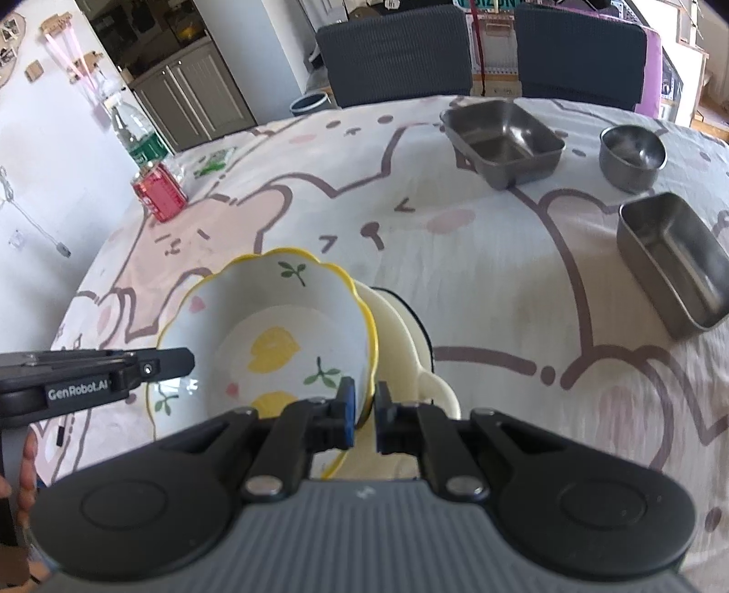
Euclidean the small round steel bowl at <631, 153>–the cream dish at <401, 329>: 39.3 centimeters
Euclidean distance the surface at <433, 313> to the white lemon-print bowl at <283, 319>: 13.1 centimeters
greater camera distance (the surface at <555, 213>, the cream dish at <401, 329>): The surface at <555, 213>
